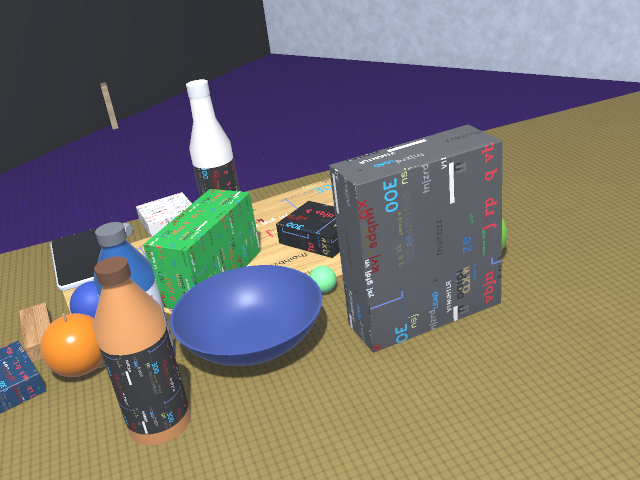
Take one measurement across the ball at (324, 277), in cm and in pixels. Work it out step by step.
Actual size ≈ 3.3 cm
Endpoints: (317, 267), (332, 288)
Apparent size = √((332 − 317)² + (288 − 267)²) = 26 px
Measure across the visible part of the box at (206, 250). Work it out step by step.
Actual size ≈ 9.6 cm
Endpoints: (184, 211), (219, 272)
Apparent size = √((219 − 184)² + (272 − 211)²) = 70 px
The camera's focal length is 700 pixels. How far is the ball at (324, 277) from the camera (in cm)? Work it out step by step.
Distance = focal length × actual size ÷ apparent size = 700 × 3.3 ÷ 26 = 88.8 cm
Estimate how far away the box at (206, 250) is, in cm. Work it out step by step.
Distance = focal length × actual size ÷ apparent size = 700 × 9.6 ÷ 70 = 96.0 cm
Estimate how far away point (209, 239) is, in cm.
88.9
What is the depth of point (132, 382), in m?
0.664
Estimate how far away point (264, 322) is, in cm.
85.5
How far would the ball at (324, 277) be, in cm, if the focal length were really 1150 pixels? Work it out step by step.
Distance = focal length × actual size ÷ apparent size = 1150 × 3.3 ÷ 26 = 146.0 cm
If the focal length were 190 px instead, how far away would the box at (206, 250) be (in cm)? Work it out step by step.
Distance = focal length × actual size ÷ apparent size = 190 × 9.6 ÷ 70 = 26.1 cm
